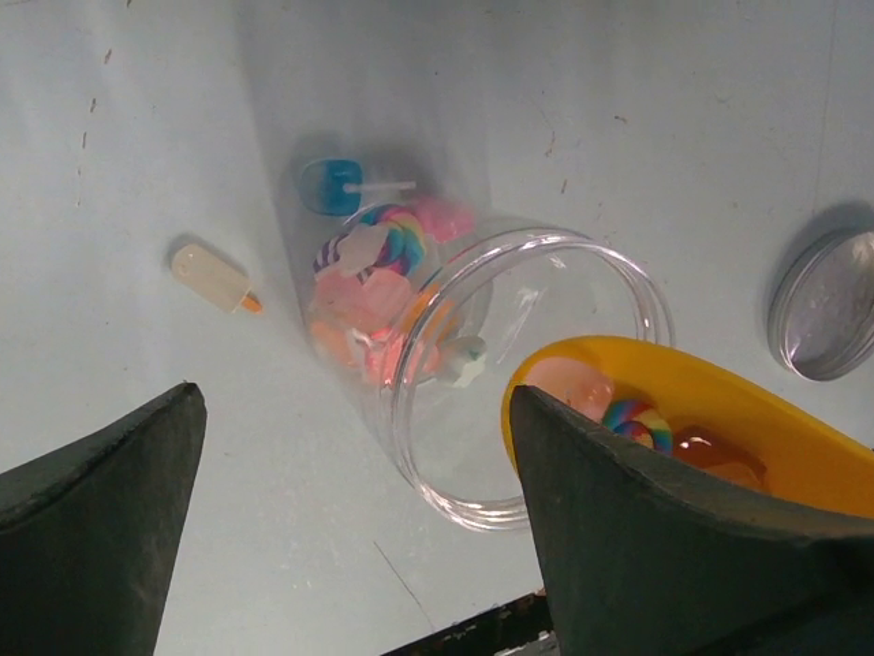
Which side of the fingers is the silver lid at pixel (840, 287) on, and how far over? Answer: It comes to 26.9 cm to the right.
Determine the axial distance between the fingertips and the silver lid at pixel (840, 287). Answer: The silver lid at pixel (840, 287) is 14.0 cm ahead.
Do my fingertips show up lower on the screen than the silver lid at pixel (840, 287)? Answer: Yes.
